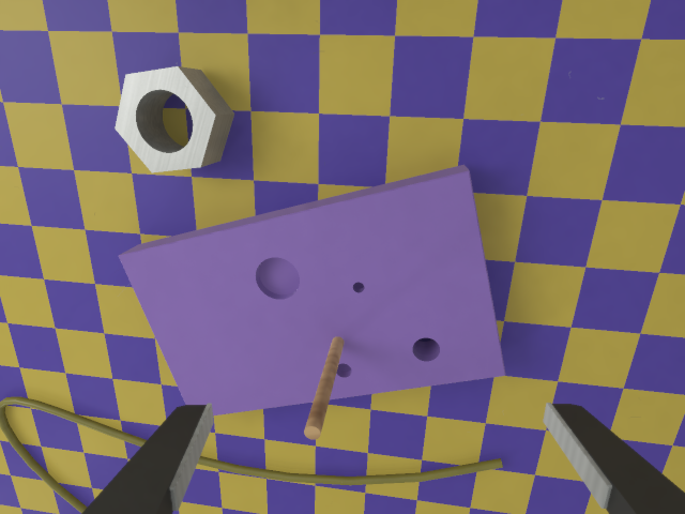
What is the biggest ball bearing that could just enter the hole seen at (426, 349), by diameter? approximately 1.2 cm
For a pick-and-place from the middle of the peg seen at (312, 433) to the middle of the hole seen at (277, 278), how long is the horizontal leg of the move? approximately 4.1 cm
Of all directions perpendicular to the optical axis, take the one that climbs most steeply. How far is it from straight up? approximately 68 deg
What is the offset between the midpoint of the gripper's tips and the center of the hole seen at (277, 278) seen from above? approximately 5.1 cm
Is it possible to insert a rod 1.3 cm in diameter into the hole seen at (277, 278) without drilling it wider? yes
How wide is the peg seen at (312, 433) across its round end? approximately 0.6 cm
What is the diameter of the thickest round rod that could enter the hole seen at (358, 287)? approximately 0.5 cm
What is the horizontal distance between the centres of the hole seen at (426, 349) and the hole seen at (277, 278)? approximately 7.4 cm
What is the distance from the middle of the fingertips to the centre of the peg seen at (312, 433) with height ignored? approximately 4.4 cm
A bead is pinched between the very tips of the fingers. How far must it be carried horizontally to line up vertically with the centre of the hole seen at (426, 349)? approximately 4.2 cm
